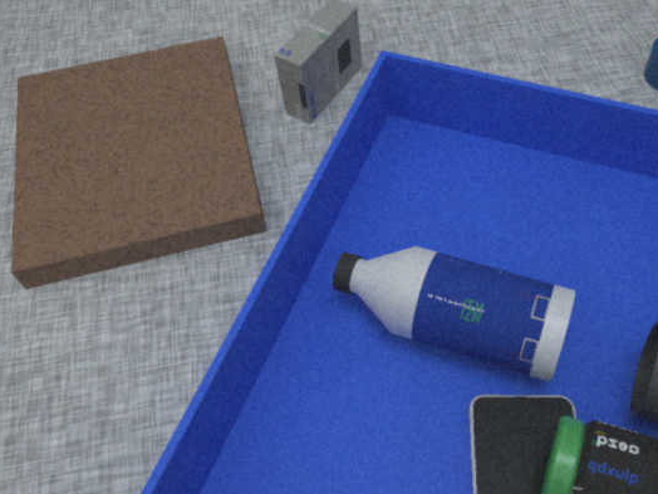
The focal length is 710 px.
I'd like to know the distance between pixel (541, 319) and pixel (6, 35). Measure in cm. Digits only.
65.8
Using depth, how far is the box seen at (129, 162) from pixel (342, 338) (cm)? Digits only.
25.2
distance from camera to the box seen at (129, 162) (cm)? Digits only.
63.9
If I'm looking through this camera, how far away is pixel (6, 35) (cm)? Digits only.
80.2
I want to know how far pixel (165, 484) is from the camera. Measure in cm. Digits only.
43.6
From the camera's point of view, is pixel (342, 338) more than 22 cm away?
yes
